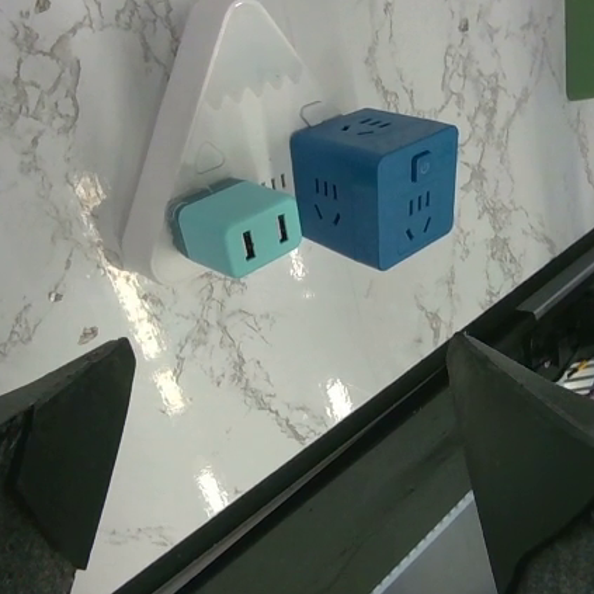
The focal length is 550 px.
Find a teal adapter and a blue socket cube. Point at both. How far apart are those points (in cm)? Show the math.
Teal adapter: at (239, 229), depth ~ 21.6 cm
Blue socket cube: at (378, 190), depth ~ 24.3 cm
Difference across the image ~ 6.2 cm
Depth difference = 24.3 - 21.6 = 2.7 cm
Total distance = sqrt(difference across the image**2 + depth difference**2) = sqrt(6.2**2 + 2.7**2) = 6.8 cm
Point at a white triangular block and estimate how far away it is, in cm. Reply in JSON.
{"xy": [205, 113], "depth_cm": 24.1}
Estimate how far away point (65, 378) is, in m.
0.111
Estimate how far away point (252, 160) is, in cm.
26.4
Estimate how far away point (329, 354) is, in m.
0.367
